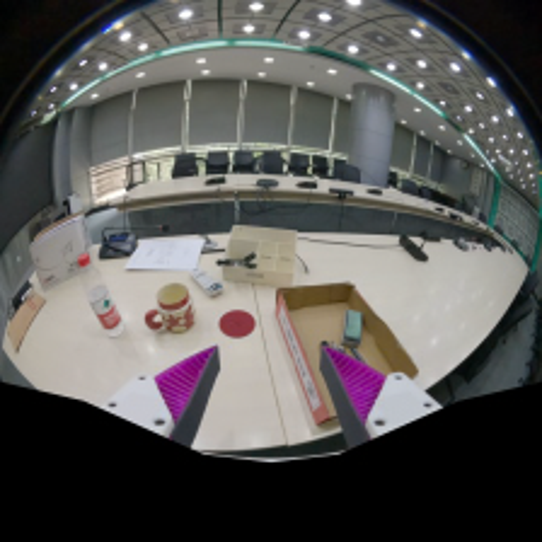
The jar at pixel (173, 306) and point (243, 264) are 24.7 centimetres apart.
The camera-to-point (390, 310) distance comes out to 57.2 centimetres.
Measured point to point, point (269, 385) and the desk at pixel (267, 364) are 5.4 centimetres apart.
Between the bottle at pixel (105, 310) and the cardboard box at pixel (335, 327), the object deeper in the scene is the cardboard box.
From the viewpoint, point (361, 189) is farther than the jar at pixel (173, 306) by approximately 191.8 centimetres.
